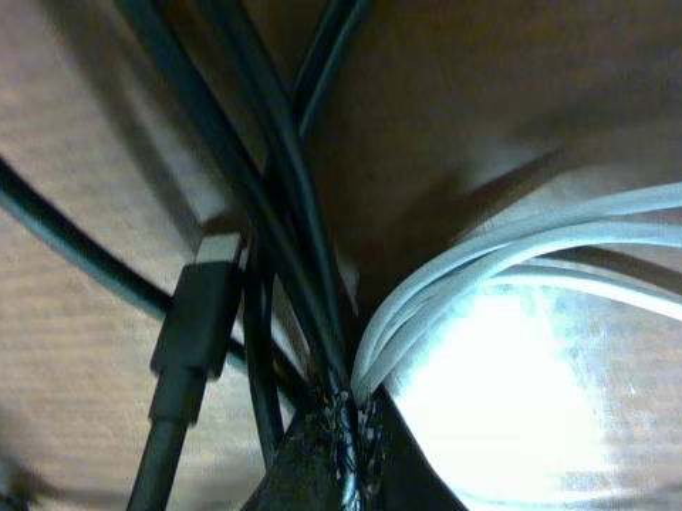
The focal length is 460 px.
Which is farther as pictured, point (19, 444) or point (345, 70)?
point (19, 444)

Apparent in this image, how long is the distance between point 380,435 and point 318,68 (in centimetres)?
5.4

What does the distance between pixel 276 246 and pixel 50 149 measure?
4.2 cm

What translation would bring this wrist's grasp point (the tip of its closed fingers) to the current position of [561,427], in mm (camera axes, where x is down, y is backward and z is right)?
(2, -1, 48)

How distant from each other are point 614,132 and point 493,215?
0.77 inches

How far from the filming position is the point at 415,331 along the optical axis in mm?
83

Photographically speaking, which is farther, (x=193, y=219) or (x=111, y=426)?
(x=111, y=426)

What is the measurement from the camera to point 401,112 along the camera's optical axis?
0.217ft

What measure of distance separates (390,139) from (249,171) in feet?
0.071

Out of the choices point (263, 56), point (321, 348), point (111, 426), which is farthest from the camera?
point (111, 426)

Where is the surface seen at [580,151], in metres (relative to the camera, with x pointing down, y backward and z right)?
(-0.015, -0.066, 0.034)

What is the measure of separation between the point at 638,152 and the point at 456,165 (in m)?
0.025

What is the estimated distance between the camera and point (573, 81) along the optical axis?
0.061 m

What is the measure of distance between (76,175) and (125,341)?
0.129 ft

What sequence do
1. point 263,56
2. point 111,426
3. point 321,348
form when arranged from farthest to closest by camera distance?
1. point 111,426
2. point 321,348
3. point 263,56

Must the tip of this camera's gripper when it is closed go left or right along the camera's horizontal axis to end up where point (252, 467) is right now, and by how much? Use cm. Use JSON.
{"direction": "left", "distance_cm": 2.2}

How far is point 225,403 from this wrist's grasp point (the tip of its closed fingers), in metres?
0.028

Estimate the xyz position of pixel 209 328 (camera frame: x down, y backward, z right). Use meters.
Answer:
(0.012, -0.074, -0.021)

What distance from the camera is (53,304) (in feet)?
0.319

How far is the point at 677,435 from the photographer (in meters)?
0.093

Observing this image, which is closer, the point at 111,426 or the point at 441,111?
the point at 441,111

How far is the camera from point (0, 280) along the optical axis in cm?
9.5

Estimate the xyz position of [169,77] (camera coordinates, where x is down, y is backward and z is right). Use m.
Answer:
(-0.025, -0.063, -0.024)

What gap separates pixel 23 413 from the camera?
4.80 inches

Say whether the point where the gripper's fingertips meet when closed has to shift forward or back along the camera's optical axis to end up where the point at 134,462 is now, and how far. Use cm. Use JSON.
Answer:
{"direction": "forward", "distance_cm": 3.2}

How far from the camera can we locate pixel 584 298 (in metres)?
0.078

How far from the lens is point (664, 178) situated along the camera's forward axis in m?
0.066
